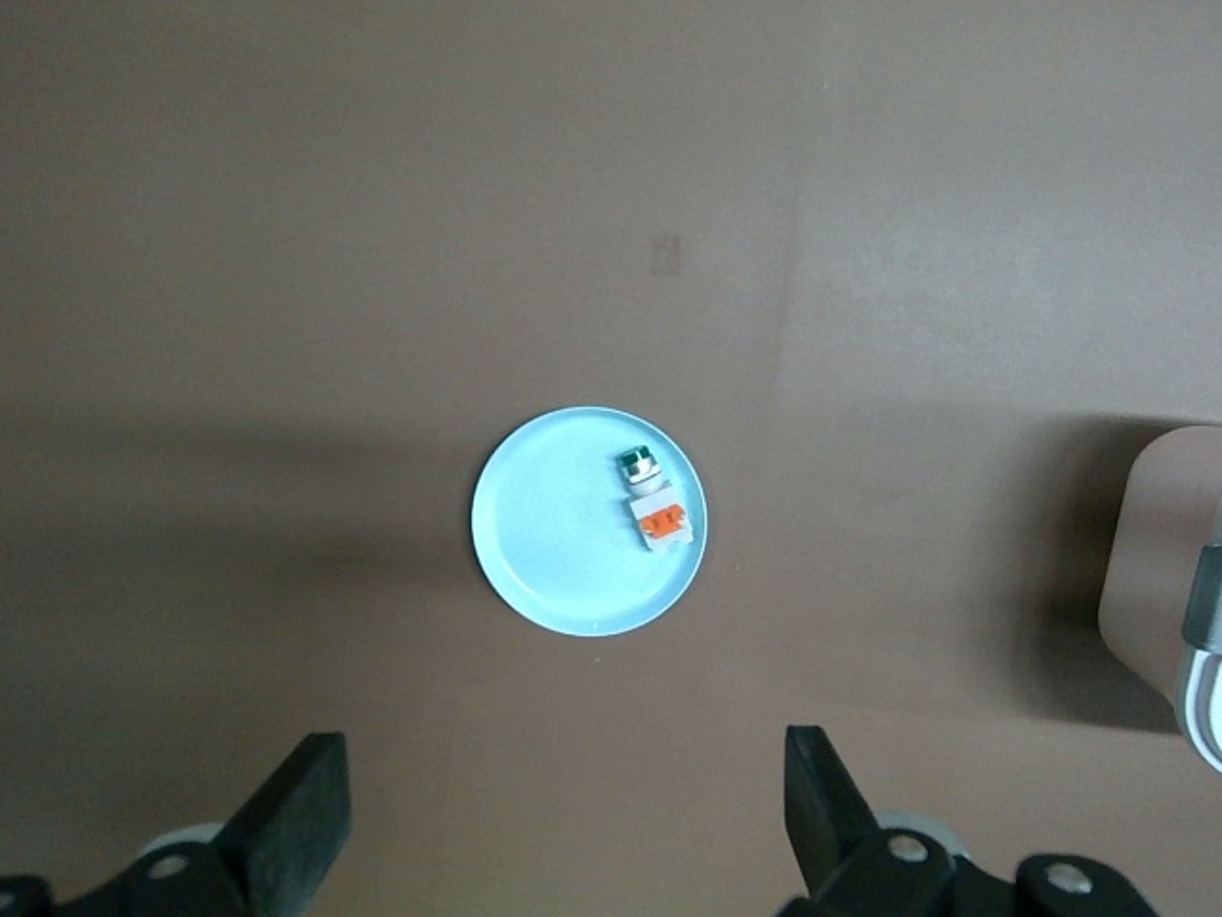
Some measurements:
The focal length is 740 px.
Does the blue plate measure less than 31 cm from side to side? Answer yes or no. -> Yes
